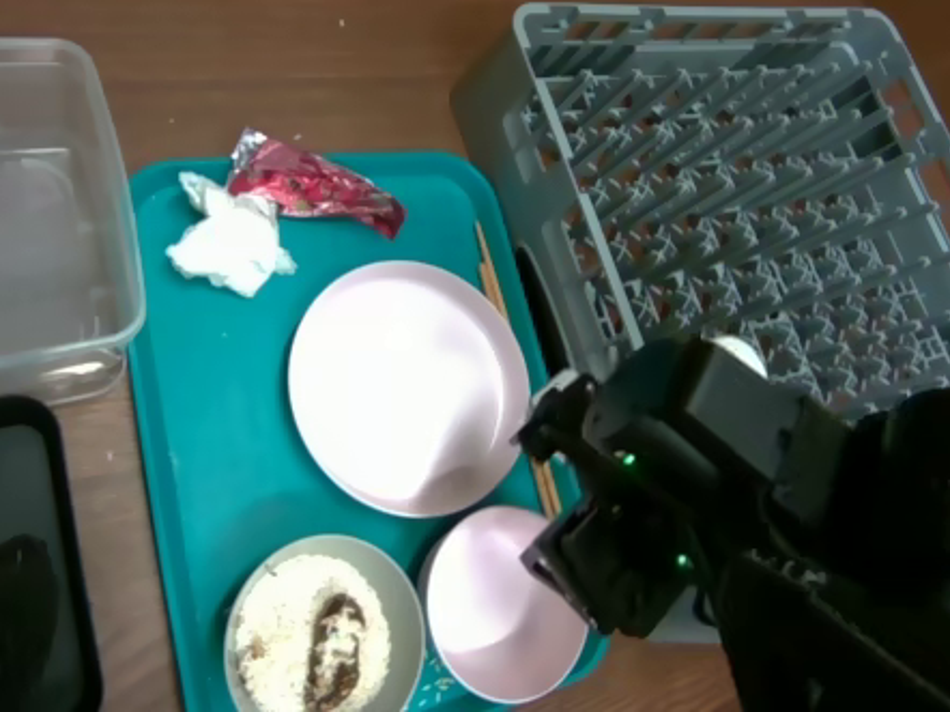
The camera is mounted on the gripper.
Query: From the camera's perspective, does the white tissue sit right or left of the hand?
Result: left
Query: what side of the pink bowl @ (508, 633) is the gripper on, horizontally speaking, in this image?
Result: left
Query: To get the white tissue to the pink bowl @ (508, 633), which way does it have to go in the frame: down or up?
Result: down
